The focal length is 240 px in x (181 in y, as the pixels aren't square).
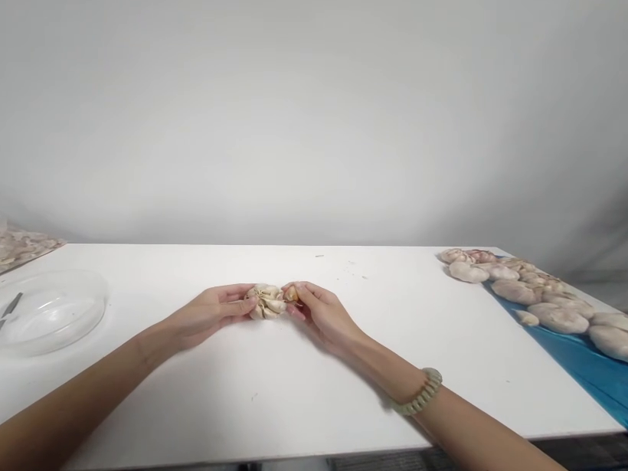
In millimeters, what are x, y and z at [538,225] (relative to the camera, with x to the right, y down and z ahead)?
(999, -72, 1385)

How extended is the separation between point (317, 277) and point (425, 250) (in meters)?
0.320

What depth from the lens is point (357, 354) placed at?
0.294 m

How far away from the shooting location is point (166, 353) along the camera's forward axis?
0.777 feet

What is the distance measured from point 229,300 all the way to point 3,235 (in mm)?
425

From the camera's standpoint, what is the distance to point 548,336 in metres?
0.467

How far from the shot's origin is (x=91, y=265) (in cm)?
37.1

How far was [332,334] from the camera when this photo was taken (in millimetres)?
302

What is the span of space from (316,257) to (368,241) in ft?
1.297

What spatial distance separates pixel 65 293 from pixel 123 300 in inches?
3.95

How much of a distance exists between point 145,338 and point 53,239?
1.329 ft

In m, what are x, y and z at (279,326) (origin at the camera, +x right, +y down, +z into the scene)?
(-0.051, 0.173, 0.356)

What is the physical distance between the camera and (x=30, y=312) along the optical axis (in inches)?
10.54

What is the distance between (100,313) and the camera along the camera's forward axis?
0.948 feet

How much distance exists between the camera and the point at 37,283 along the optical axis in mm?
311

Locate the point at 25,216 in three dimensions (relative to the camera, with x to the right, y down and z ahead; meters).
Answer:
(-0.658, -0.054, 0.416)

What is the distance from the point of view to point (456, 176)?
1.098m
